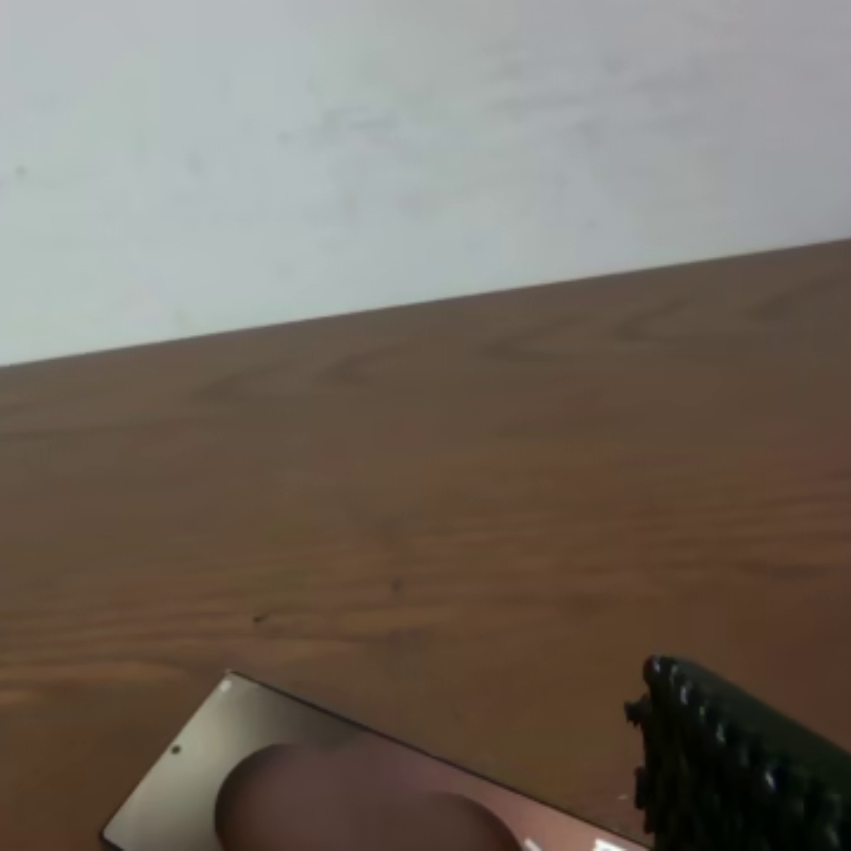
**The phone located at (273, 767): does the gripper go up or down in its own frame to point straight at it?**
Go down.

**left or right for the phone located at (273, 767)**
Pretty sure it's left.

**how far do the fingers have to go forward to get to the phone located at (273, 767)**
0.115 meters forward.

